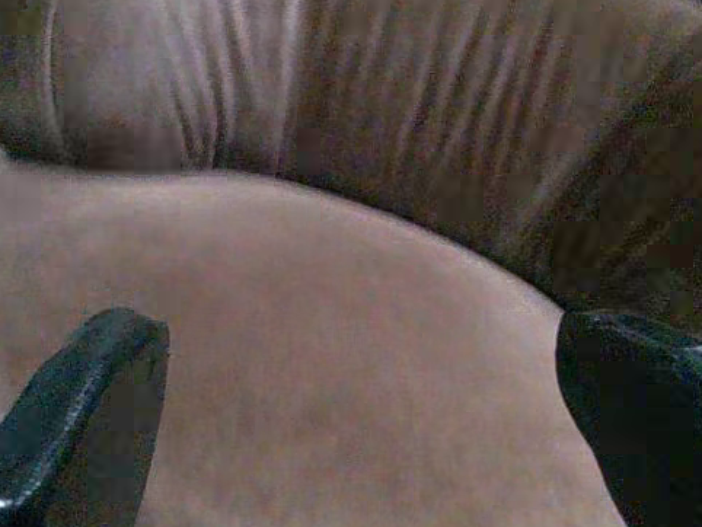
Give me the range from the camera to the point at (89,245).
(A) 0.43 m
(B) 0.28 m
A
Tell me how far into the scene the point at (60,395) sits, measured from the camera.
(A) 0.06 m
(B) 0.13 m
A
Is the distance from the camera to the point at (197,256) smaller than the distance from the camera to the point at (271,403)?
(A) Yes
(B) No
B
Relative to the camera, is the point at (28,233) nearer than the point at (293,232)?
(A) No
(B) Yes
B
